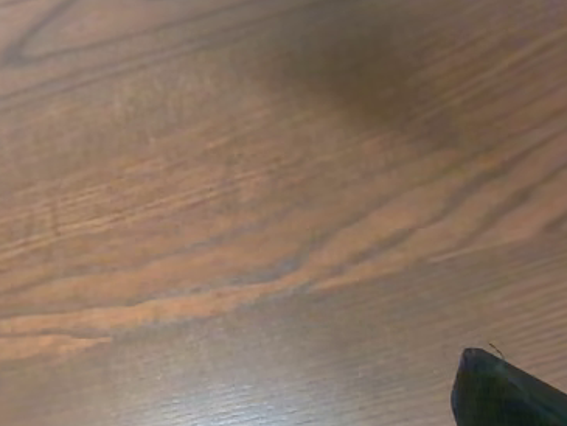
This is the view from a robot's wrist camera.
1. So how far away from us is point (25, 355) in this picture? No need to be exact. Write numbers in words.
three hundred forty-two millimetres
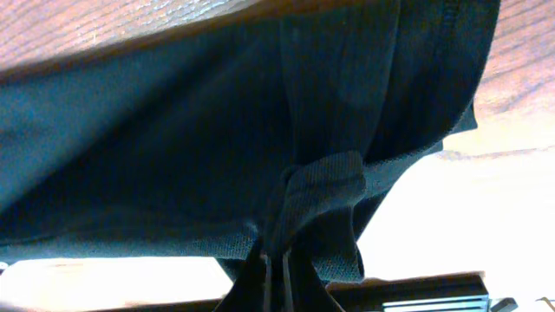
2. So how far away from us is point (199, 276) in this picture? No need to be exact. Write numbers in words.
three hundred thirty-one millimetres
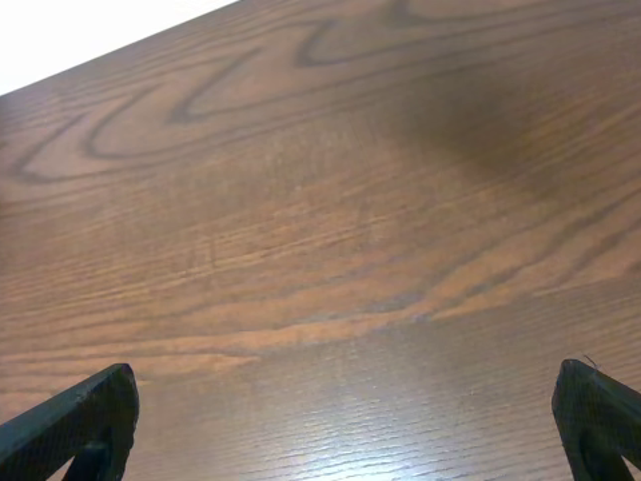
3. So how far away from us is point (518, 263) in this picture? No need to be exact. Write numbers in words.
three hundred twelve millimetres
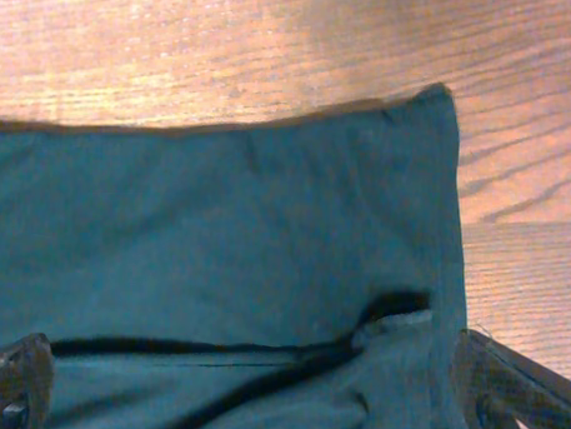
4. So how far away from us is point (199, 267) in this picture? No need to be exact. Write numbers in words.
three hundred four millimetres
